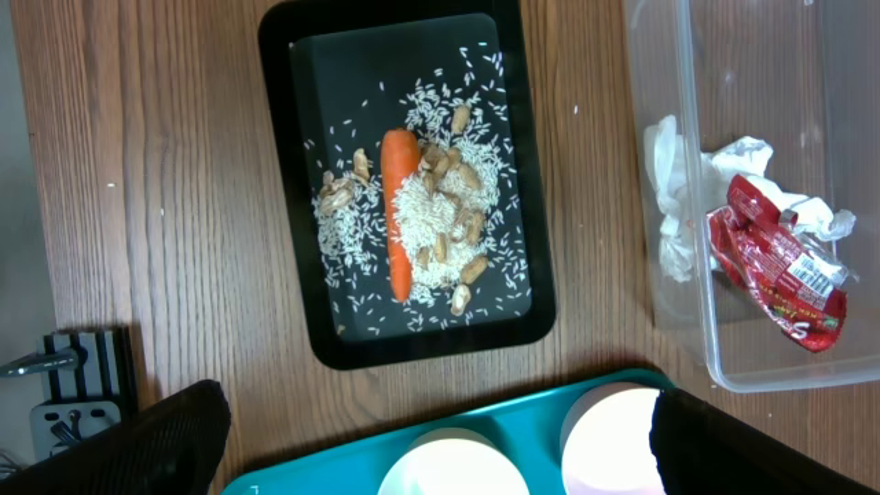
The carrot seen at 399,164: nearer than 500 mm to the end effector's fingertips? Answer: yes
Quick one: is the red wrapper seen at 777,261 leftward of the tool tip? Answer: no
Is the red wrapper seen at 777,261 beyond where the jaws end up after a 100 mm advance along their pointing direction? Answer: yes
To center the gripper on the black tray seen at 297,206, go left or right? Answer: left
How far in front of the end effector tip, along its axis, is the black tray seen at 297,206? Answer: About 263 mm, forward only.
